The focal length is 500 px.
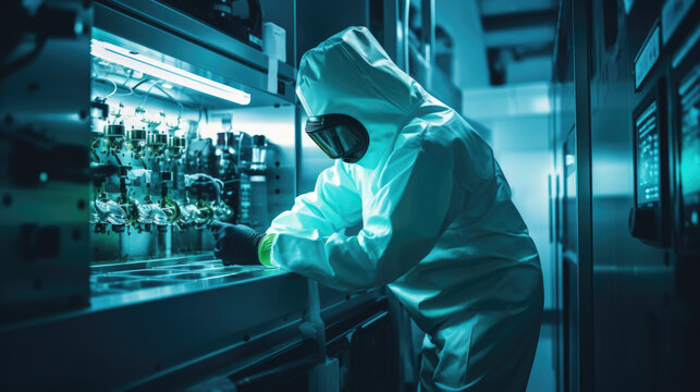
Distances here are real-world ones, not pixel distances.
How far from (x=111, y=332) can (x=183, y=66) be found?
31.5 inches

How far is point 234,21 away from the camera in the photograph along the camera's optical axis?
5.17 feet

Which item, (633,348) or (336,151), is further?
(336,151)

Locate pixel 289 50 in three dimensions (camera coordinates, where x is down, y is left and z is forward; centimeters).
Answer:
(-59, 25, 206)

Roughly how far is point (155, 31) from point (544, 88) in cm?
387

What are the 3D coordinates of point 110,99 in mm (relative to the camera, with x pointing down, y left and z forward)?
(-298, 741, 1560)

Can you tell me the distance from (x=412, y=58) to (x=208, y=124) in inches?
46.8

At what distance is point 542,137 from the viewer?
4488 mm

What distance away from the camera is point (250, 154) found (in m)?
1.89

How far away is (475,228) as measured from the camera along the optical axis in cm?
145

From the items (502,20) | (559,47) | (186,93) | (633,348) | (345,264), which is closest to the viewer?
(633,348)

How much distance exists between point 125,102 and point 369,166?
2.68 feet

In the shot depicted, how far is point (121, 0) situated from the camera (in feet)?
3.61

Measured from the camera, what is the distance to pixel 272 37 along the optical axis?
66.2 inches

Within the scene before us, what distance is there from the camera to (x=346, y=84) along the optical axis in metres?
1.35

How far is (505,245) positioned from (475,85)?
391 cm

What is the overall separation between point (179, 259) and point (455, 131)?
0.96 meters

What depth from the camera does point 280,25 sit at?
2045mm

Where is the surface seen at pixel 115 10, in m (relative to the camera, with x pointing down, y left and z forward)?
(-0.41, 0.51, 1.10)

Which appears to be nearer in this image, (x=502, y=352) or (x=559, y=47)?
(x=502, y=352)

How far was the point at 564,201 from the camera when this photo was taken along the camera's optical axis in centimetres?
255

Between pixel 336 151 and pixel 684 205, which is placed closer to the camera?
pixel 684 205

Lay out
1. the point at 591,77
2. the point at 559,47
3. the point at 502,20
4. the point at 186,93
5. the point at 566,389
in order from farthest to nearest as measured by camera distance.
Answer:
the point at 502,20 → the point at 559,47 → the point at 566,389 → the point at 186,93 → the point at 591,77
